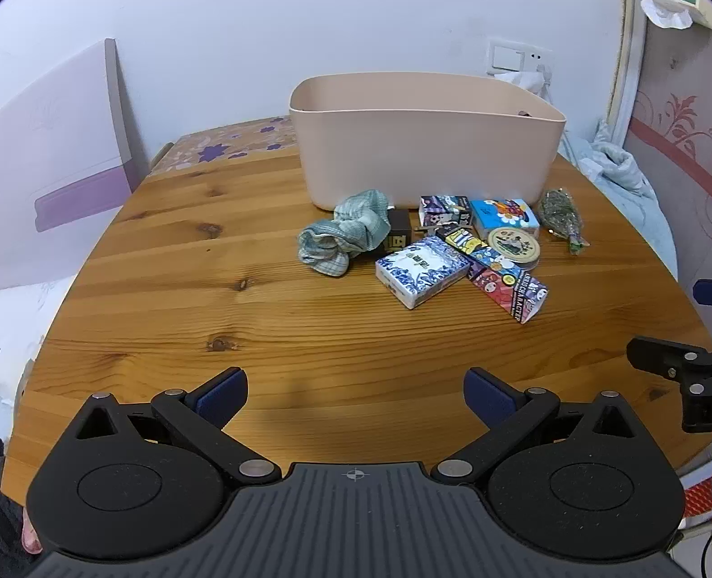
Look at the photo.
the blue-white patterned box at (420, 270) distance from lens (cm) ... 25.8
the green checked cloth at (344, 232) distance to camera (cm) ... 24.7
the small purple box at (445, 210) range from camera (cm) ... 31.2
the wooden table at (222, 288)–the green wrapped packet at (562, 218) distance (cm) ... 35.6
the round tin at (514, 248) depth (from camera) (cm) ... 27.5
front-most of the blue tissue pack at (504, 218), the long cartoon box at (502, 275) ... long cartoon box
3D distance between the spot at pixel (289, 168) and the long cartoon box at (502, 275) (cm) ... 32.4
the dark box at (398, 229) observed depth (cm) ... 28.1
